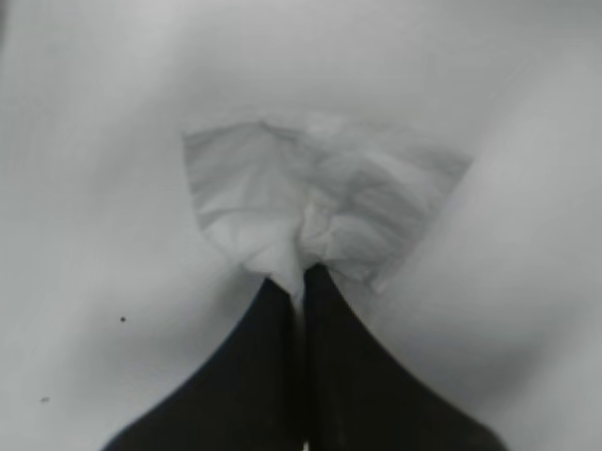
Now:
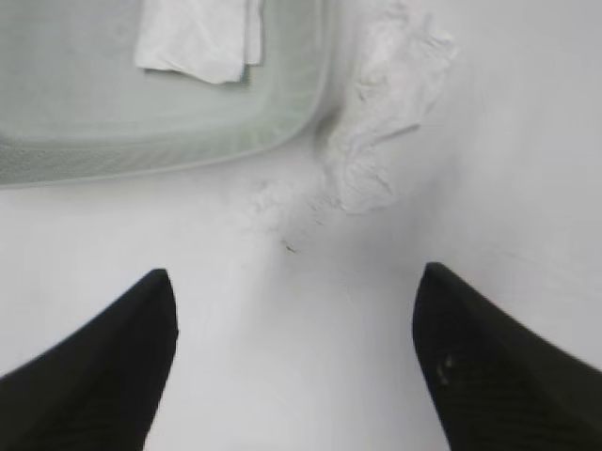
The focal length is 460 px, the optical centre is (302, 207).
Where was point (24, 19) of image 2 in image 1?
out of view
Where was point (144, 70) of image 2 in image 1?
out of view
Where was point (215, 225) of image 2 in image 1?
out of view
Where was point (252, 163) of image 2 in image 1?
out of view
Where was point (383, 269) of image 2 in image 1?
out of view
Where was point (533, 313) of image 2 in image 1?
out of view
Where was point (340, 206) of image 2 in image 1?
out of view
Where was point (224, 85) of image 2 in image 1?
out of view
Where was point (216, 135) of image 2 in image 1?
out of view
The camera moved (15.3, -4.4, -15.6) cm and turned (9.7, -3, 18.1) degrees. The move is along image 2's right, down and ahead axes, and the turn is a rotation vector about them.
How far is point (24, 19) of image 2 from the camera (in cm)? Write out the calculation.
In image 1: out of view, so can't triangulate
Depth ≈ 25.2 cm
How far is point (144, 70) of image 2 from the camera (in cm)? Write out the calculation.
In image 1: out of view, so can't triangulate
Depth ≈ 26.0 cm
